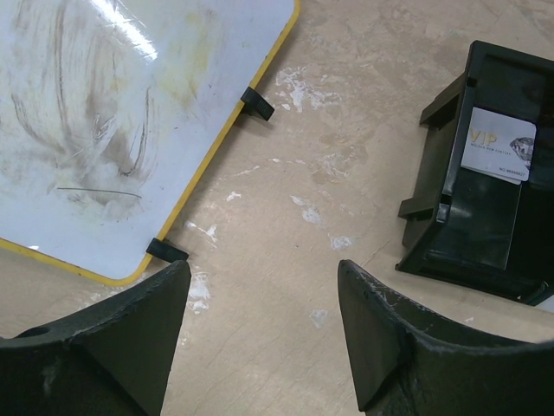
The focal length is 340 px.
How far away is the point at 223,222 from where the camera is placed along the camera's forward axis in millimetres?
308

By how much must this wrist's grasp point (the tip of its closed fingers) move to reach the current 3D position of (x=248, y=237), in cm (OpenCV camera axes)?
(-2.2, 0.0, 15.9)

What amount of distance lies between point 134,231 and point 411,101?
0.908 feet

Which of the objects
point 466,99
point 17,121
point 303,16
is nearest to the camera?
point 17,121

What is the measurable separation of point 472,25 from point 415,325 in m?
0.367

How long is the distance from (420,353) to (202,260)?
0.850ft

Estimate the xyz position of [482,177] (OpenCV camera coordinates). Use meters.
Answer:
(0.189, -0.032, 0.313)

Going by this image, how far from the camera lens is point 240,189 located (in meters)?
0.311

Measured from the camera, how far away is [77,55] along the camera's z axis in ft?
0.739

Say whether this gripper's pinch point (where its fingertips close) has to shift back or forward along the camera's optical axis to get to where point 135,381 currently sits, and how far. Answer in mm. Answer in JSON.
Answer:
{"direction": "back", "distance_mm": 59}

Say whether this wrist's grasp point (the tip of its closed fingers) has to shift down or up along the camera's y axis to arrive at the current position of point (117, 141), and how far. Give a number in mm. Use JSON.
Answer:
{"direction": "up", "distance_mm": 76}

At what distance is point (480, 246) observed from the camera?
0.309m

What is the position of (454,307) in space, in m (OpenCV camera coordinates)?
(0.159, 0.088, 0.306)

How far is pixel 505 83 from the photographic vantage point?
0.274 meters

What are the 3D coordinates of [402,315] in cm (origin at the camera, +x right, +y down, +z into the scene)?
(3.1, 2.7, 8.6)

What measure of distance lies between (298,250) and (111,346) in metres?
0.237

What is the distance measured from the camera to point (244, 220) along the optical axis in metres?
0.309

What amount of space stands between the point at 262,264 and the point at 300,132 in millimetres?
128

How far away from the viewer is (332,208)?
1.023ft

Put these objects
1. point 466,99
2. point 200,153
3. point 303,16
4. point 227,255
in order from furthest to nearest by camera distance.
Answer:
point 303,16 → point 227,255 → point 200,153 → point 466,99

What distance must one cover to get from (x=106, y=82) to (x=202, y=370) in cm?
24.6

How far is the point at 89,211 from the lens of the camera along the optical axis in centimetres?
24.7

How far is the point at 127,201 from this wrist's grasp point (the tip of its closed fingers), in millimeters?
160

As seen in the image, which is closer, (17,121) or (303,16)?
(17,121)

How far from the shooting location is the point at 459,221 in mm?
310
